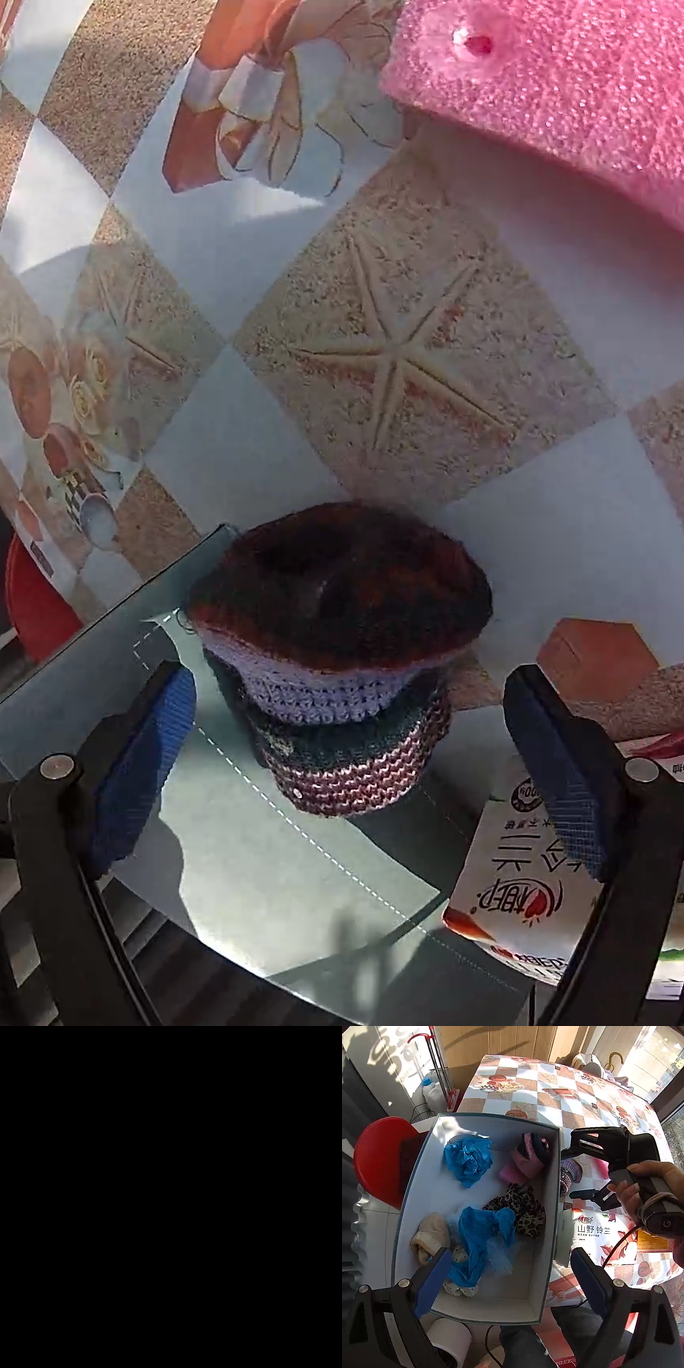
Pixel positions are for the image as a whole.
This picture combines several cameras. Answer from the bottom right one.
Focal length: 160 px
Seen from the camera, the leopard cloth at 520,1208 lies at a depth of 0.249m.
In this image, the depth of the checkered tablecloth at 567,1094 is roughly 0.394m.
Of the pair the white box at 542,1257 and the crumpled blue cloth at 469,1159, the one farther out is the crumpled blue cloth.
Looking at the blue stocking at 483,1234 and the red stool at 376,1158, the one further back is the red stool.
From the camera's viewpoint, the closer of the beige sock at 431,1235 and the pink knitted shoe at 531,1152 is the beige sock.
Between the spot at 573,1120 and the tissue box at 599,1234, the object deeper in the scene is the spot at 573,1120.
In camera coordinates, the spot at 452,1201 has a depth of 0.283m.
